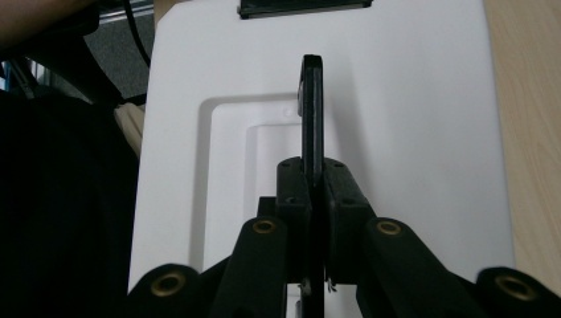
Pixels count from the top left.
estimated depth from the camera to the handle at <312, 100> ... 3.7 inches
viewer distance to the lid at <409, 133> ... 4.6 inches
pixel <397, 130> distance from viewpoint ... 4.6 inches
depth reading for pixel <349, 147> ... 4.9 inches
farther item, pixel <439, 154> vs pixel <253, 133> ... Pixel <253, 133>
